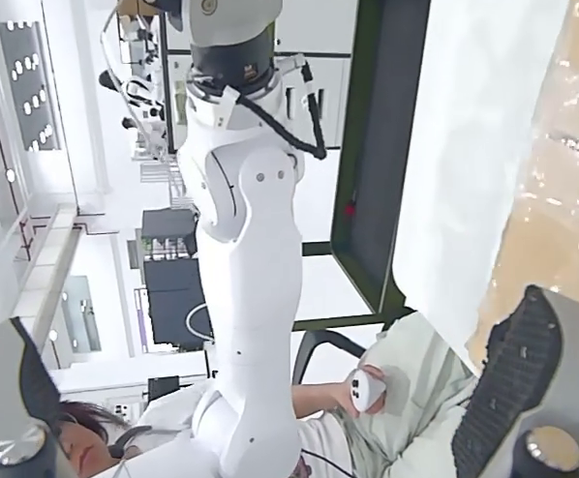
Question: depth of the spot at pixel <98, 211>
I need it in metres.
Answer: Depth: 6.733 metres.

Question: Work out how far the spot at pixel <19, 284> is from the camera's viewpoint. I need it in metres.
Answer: The camera is 6.486 metres from the spot at pixel <19, 284>.

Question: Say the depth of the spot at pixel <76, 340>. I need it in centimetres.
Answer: Looks like 667.6 centimetres.

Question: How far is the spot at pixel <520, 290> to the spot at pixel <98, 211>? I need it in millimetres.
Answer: I get 7179 millimetres.

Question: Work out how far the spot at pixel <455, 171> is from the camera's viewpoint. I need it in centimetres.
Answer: Around 48.3 centimetres.

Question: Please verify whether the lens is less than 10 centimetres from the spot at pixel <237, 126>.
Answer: Nope

